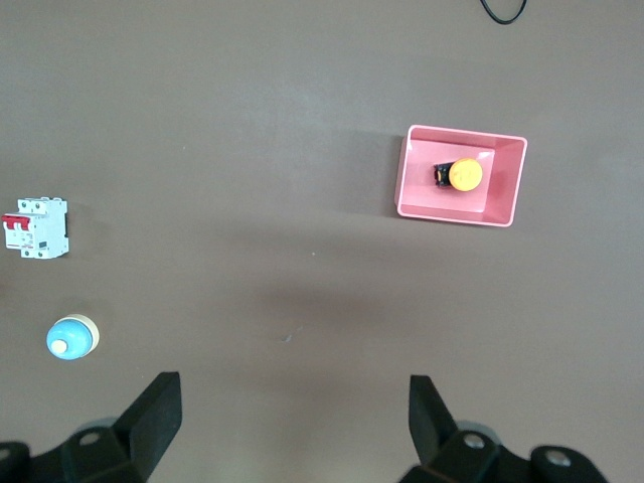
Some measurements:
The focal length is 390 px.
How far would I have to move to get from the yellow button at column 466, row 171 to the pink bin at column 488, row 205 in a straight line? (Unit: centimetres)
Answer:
10.3 centimeters.
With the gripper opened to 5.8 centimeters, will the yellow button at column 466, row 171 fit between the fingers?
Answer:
Yes.
